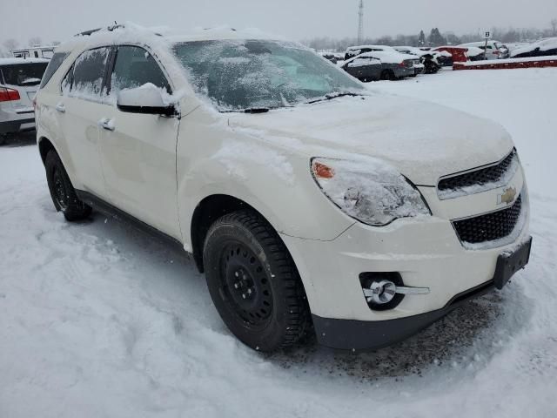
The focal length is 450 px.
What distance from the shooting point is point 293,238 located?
204 cm

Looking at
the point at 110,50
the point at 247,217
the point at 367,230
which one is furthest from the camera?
the point at 110,50

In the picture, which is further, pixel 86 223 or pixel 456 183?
pixel 86 223

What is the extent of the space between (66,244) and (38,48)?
27460mm

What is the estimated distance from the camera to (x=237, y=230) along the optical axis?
2312mm

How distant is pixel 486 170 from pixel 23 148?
347 inches

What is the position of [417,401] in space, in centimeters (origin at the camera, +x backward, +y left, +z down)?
(-216, -66, 92)

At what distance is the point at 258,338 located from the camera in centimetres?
247

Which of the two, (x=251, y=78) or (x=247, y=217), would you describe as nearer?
(x=247, y=217)

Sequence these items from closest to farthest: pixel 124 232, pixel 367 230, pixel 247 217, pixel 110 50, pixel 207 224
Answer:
1. pixel 367 230
2. pixel 247 217
3. pixel 207 224
4. pixel 110 50
5. pixel 124 232

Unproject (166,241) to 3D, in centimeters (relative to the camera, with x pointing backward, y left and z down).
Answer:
(-305, 76, 22)

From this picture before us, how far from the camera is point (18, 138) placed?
9.95 meters

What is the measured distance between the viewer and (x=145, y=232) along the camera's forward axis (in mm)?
3252

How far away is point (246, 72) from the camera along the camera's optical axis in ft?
9.73

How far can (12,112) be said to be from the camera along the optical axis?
8523mm

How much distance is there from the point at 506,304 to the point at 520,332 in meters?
0.31

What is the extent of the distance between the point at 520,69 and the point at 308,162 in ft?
60.6

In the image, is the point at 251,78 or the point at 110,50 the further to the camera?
the point at 110,50

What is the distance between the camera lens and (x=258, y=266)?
2.31m

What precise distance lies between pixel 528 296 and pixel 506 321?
35 cm

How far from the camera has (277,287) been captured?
2.19 metres

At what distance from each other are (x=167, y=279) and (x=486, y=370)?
88.2 inches

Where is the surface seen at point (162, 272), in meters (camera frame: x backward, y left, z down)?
(-3.56, 0.92, 0.50)
